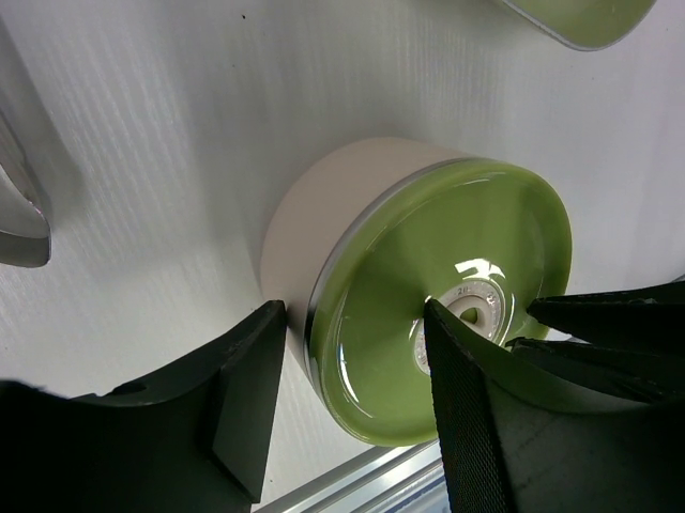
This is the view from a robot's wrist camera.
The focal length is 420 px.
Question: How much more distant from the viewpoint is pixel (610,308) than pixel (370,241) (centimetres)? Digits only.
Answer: 2.4

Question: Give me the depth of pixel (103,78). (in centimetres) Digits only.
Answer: 13.3

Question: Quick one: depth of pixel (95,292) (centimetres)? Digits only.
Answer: 15.8

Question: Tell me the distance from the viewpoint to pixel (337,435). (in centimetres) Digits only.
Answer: 25.6

